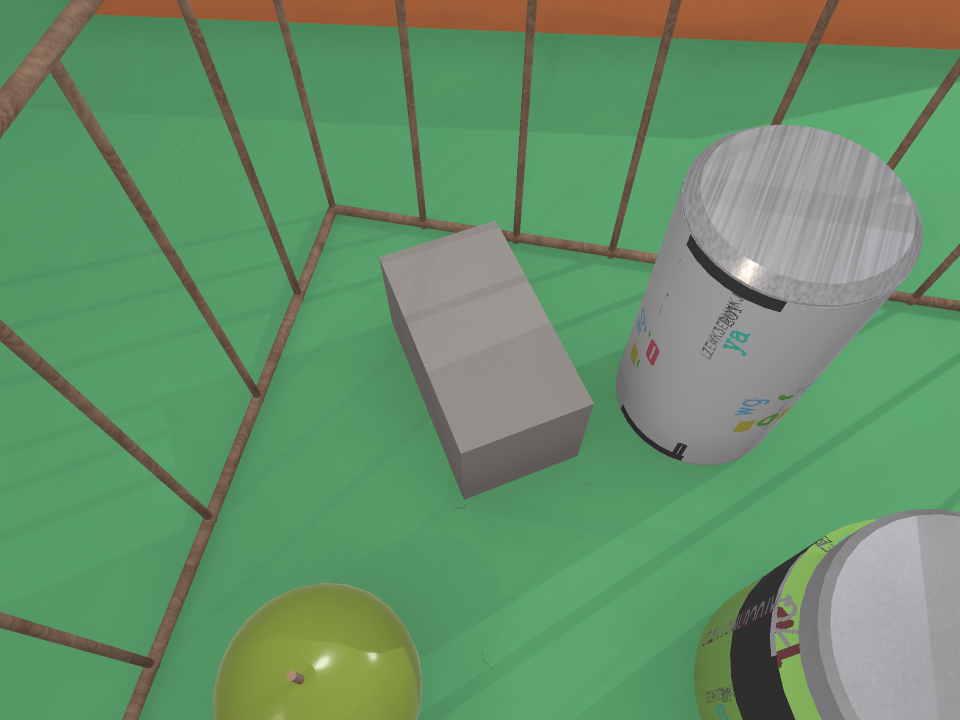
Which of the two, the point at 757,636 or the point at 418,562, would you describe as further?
the point at 418,562

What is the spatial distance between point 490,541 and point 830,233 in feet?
0.524

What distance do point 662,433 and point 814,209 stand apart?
0.350 feet

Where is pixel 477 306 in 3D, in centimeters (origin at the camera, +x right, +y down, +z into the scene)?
(-0.1, -2.0, 26.6)

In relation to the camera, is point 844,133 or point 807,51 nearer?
point 807,51

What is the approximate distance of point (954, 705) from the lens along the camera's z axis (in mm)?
150

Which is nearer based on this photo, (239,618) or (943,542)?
(943,542)

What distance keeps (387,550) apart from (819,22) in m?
0.233

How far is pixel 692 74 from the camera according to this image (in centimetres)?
40.3

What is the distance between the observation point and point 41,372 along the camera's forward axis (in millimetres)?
167

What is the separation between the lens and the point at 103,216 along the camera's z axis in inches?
13.82

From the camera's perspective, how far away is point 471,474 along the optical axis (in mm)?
257

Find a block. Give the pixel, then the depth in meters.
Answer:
[485, 358], 0.255 meters

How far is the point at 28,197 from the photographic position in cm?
35.7

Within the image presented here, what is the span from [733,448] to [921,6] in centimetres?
30.2

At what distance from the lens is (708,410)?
242mm

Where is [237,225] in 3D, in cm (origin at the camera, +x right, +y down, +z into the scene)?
(-12.0, -6.7, 34.8)

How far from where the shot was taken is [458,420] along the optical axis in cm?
24.3
